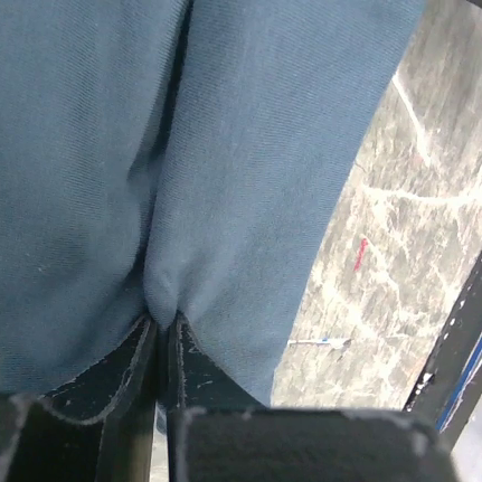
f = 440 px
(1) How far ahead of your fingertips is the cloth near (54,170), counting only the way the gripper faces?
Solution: 1.4 cm more.
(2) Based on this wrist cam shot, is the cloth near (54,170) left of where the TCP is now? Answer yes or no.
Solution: Yes.
